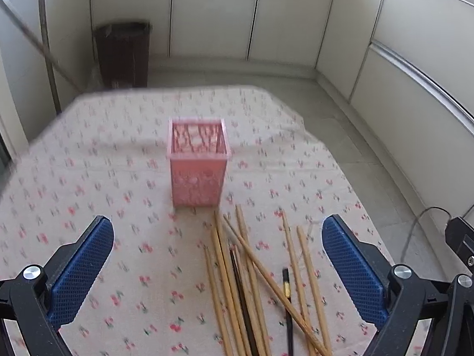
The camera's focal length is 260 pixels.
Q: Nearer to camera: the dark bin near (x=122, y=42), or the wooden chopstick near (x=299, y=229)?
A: wooden chopstick
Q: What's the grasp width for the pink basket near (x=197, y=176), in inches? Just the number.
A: 2.7
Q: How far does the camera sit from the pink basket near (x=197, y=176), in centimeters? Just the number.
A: 32.1
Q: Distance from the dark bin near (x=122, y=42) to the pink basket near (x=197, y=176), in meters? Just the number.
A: 0.781
